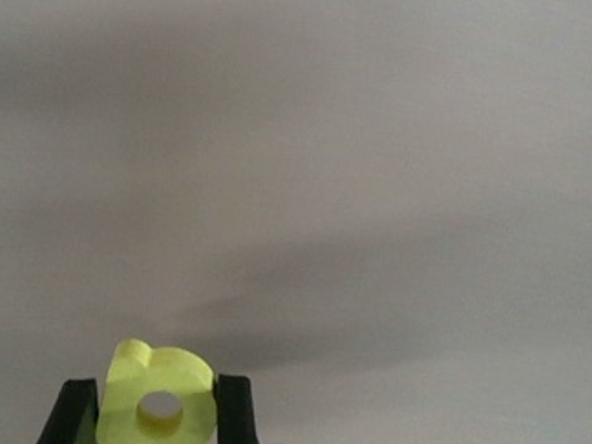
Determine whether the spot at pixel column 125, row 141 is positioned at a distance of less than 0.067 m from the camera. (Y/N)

N.

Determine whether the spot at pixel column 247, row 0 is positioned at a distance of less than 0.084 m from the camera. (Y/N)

N.

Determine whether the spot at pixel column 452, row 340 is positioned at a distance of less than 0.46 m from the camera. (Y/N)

Y.

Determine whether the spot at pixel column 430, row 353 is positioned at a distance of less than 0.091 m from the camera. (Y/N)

N.

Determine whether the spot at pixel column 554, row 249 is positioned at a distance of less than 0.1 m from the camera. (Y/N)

N.

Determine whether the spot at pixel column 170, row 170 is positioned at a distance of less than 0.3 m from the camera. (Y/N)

Y.

